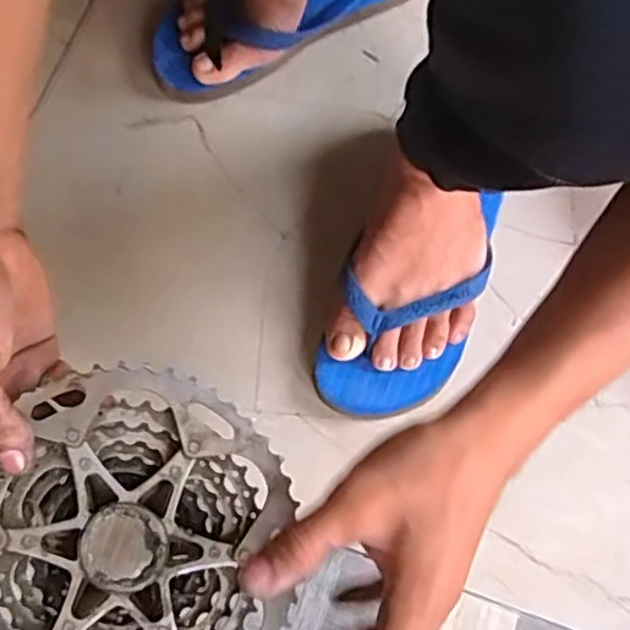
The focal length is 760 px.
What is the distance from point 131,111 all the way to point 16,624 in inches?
18.50

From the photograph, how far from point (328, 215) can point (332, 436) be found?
7.46 inches

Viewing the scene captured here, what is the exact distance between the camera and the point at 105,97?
2.219 ft

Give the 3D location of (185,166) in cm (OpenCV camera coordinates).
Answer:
(-11.2, -12.4, 66.2)

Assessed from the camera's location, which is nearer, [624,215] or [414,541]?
[414,541]

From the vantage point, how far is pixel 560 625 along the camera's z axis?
0.54 m

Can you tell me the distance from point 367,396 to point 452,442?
245 millimetres

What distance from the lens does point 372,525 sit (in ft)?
1.04

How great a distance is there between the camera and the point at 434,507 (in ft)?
1.06

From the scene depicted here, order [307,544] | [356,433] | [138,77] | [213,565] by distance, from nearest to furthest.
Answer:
[307,544] < [213,565] < [356,433] < [138,77]

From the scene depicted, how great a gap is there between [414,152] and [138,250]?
0.24m

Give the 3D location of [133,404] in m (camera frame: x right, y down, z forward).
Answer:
(-0.093, 0.046, 0.379)

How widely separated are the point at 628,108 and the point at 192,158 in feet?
1.54

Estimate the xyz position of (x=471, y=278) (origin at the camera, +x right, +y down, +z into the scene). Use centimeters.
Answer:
(11.7, -2.5, 59.7)

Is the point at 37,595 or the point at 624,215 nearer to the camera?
the point at 37,595

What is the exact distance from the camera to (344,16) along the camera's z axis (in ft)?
2.35

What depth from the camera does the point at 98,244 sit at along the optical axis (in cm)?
63.0

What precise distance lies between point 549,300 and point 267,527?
0.18 meters

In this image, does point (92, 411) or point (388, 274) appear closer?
point (92, 411)

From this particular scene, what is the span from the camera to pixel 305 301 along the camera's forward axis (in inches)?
24.23

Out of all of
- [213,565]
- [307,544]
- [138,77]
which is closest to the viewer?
[307,544]

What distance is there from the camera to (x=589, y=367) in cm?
35.4

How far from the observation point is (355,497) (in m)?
0.32
